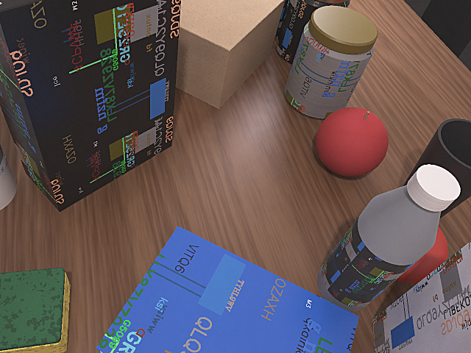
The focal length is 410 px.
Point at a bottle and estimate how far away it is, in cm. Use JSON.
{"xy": [387, 239], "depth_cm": 29.3}
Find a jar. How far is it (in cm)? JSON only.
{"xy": [330, 60], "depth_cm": 47.1}
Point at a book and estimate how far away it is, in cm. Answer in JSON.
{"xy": [223, 308], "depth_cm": 35.0}
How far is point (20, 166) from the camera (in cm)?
42.4
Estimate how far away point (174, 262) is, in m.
0.37
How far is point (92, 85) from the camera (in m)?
0.32
